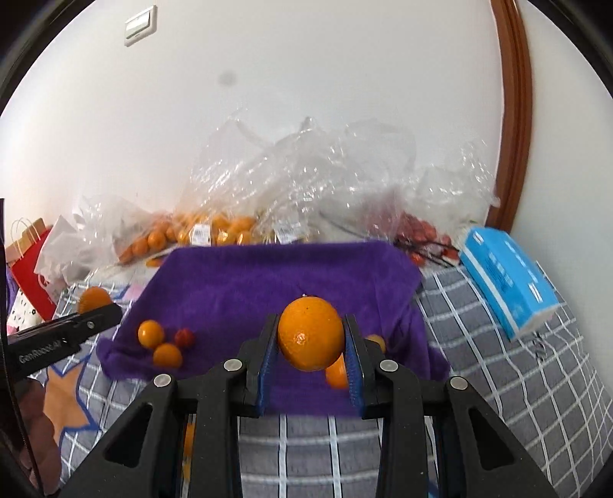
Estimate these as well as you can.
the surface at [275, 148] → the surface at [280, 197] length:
4 inches
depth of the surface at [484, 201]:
13 inches
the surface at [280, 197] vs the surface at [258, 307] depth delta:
3 inches
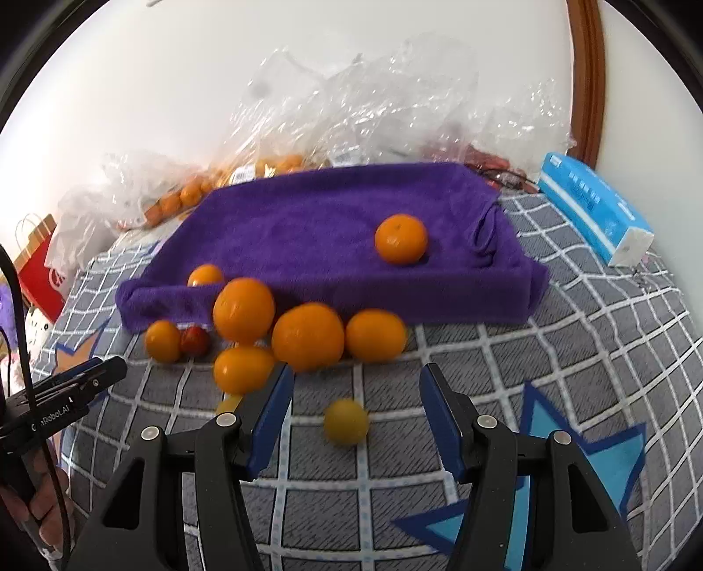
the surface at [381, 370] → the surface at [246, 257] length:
7 inches
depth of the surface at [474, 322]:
7 inches
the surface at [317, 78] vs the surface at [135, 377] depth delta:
5 inches
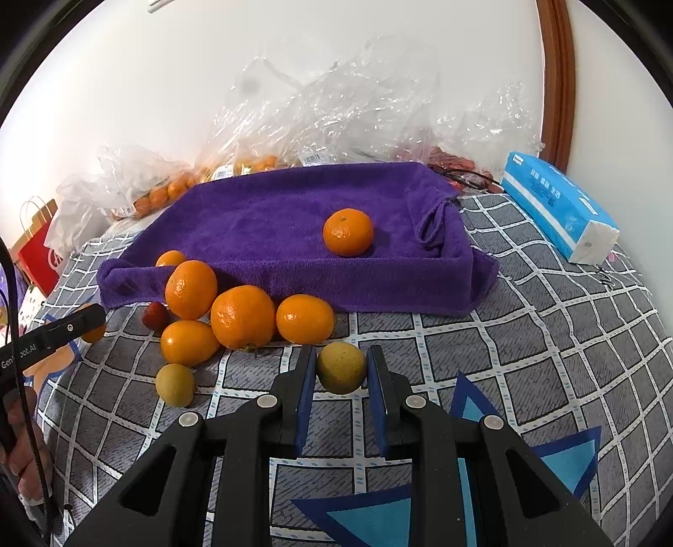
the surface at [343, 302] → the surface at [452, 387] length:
3 inches
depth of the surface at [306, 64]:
13 inches
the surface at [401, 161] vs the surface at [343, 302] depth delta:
6 inches
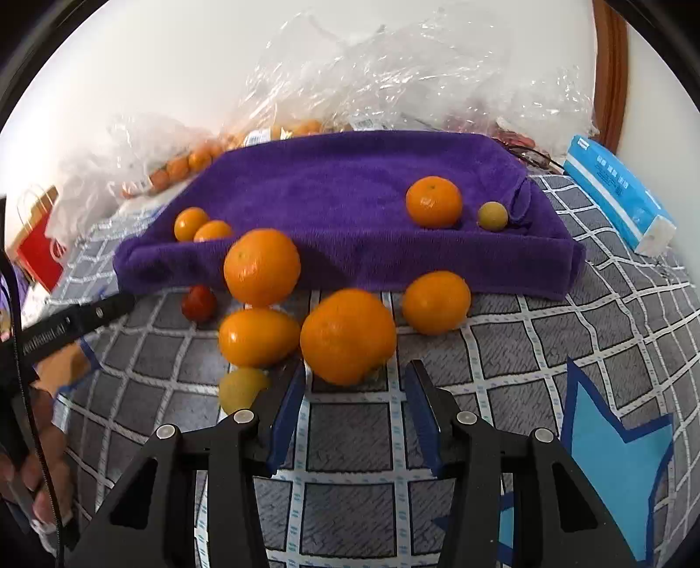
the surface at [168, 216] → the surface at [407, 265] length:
9 inches
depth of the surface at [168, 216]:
8 inches
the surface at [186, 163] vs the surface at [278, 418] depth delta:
10 inches
